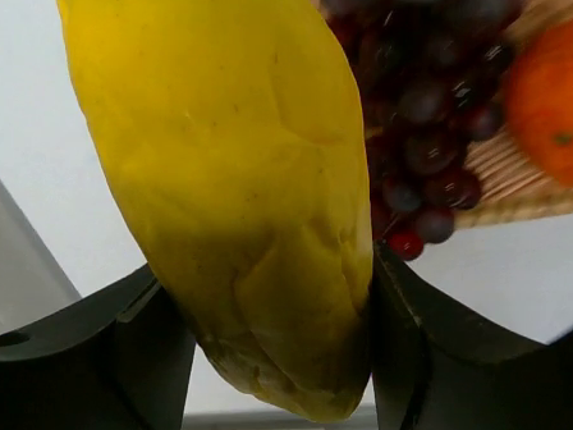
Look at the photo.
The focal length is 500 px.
Estimate the true distance between the spot at (30, 195) and the yellow fruit at (234, 163).
Answer:
~0.332 m.
If I'm looking through this camera, how far away is the spot at (58, 24)?
Answer:
~0.284 m.
what's the real distance the spot at (273, 247) to the spot at (58, 24)
Answer:
~0.260 m.
What distance separates the yellow fruit at (234, 163) from the camera?
Answer:
~0.081 m.
